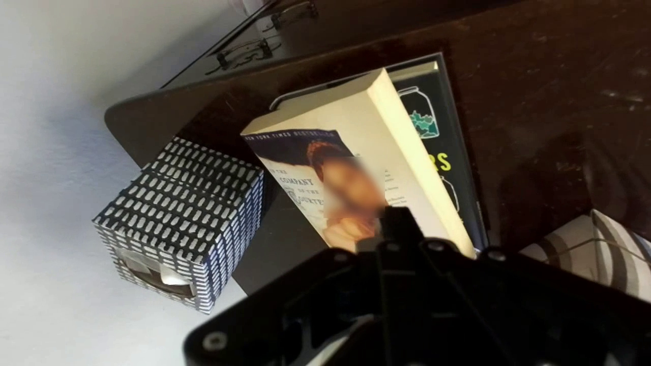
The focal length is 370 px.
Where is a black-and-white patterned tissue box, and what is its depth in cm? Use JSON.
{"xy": [177, 225], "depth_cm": 35.0}
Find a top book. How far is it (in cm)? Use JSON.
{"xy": [337, 146], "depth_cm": 28.4}
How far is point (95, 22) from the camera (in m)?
0.686
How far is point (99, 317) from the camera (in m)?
0.688
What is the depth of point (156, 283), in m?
0.400
